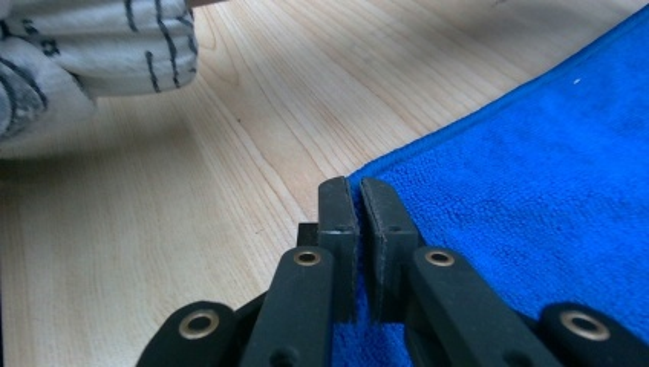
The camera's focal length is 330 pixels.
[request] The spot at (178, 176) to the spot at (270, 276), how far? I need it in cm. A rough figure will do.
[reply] 7 cm
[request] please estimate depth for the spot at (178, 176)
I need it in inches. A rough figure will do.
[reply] 6 in
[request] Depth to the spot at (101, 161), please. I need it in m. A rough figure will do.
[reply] 0.17 m
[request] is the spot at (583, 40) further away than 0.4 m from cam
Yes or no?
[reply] No
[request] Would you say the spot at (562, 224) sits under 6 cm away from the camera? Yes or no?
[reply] No
